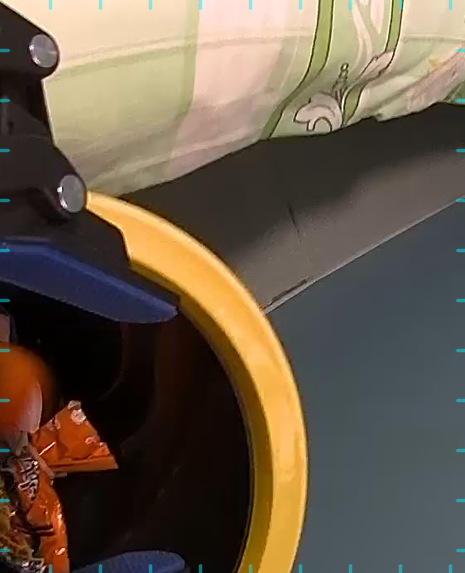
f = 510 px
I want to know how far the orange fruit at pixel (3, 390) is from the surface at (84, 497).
Somewhere around 0.097 metres.
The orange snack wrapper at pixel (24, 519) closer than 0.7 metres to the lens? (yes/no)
Yes
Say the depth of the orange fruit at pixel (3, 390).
Depth: 0.316 metres.
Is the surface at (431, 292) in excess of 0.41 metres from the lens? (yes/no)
Yes
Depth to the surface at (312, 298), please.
Around 0.935 metres.
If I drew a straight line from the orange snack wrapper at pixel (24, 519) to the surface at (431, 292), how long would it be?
Somewhere around 0.698 metres.
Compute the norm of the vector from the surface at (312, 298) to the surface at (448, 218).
Just about 0.515 metres.
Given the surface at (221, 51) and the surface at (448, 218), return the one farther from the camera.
It's the surface at (448, 218).
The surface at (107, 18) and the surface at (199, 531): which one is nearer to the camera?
the surface at (107, 18)
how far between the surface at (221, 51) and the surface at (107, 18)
My estimate is 0.071 metres.
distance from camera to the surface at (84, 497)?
0.333 metres or so.
